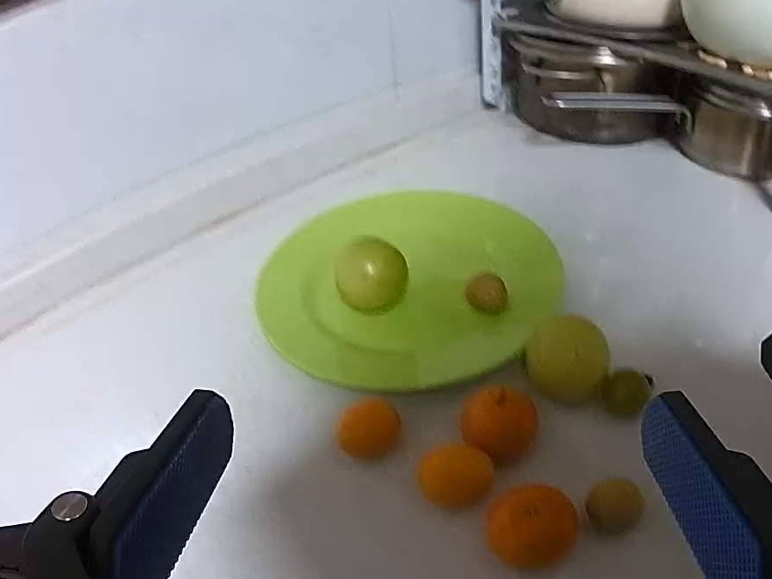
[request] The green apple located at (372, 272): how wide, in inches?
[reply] 2.0 in
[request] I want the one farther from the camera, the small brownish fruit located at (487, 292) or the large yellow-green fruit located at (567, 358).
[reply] The small brownish fruit
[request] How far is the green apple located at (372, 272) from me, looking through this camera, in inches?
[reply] 13.6 in
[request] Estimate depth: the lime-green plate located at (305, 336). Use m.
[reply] 0.338 m
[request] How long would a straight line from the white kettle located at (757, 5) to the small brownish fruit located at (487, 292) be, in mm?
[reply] 347 mm
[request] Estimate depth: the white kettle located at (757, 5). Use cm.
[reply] 37.3 cm
